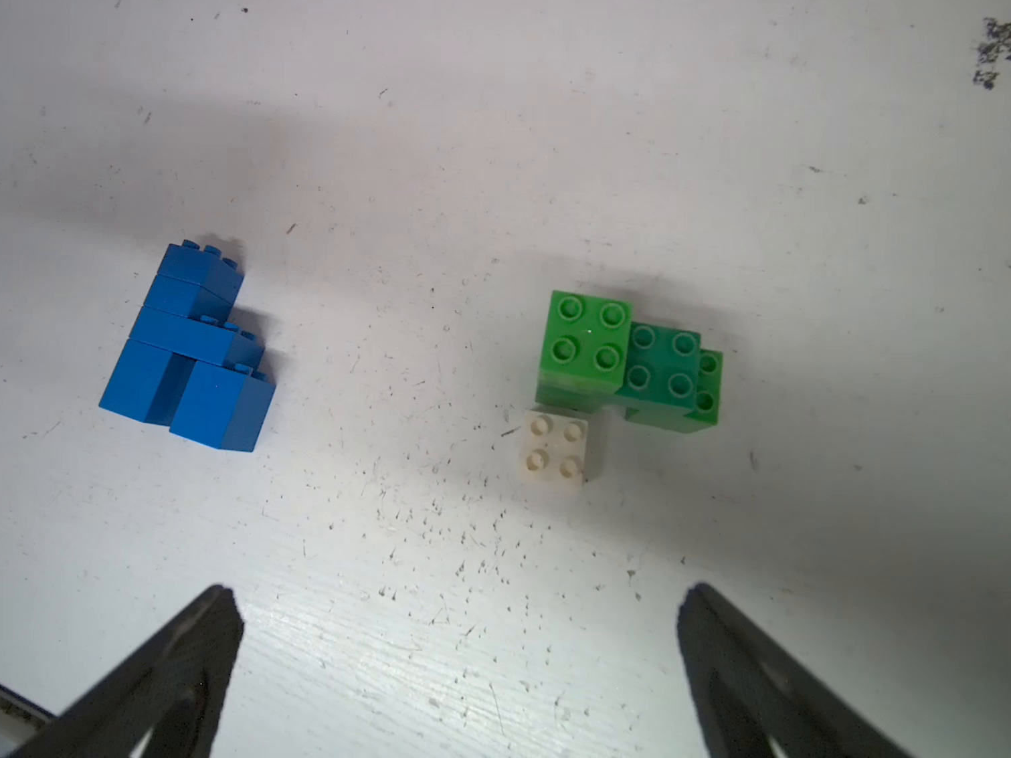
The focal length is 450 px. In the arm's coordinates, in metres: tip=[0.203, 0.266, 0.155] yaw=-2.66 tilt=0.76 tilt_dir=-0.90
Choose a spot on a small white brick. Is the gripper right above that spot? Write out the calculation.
Small white brick: pixel (557, 445)
Spot straight below the gripper: (510, 541)
Gap right in the image ~ 0.025 m
Gap up in the image ~ 0.044 m
Image right, in the arm's axes = (cos(yaw), sin(yaw)) = (cos(-2.66), sin(-2.66)) = (-0.886, -0.463)
Image up, in the arm's axes = (-sin(yaw), cos(yaw)) = (0.463, -0.886)
Move = gap right * image right + gap up * image up = 0.025 * (-0.886, -0.463) + 0.044 * (0.463, -0.886) = (-0.002, -0.051) m
Goal = tip + move = (0.203, 0.266) + (-0.002, -0.051) = (0.201, 0.215) m
Length of the move = sqrt((-0.002)**2 + (-0.051)**2) = 0.051 m
Lined up (within 0.02 m)? 0.051 >= 0.02, so no
